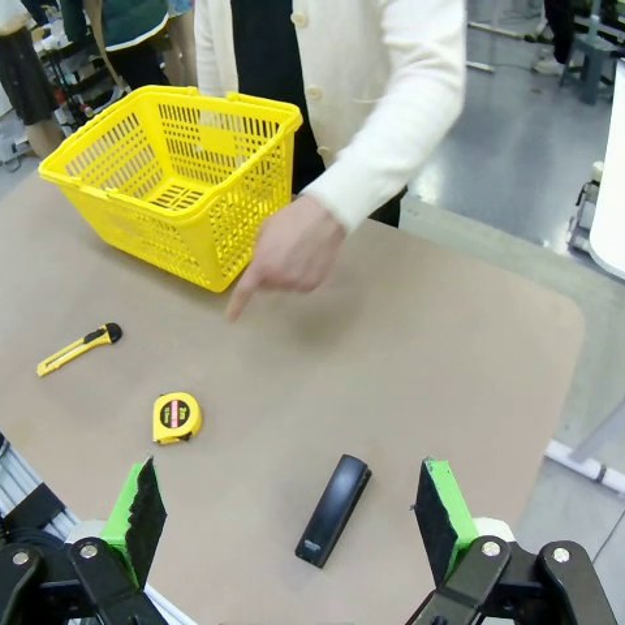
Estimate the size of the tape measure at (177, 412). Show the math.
Actual size: about 6.0 cm
Edges: (177, 393), (177, 442)
Size in the image = 442 - 393 = 49 px
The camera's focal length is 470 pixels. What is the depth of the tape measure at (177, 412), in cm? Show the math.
Depth = focal length * actual size / size in the image = 470 * 6.0 / 49 = 57.6 cm
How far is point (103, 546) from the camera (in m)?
0.091
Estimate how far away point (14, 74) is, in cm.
167.2
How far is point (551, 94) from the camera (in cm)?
255.5
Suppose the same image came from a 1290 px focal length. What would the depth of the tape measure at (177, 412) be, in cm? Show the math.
Depth = focal length * actual size / size in the image = 1290 * 6.0 / 49 = 158.0 cm
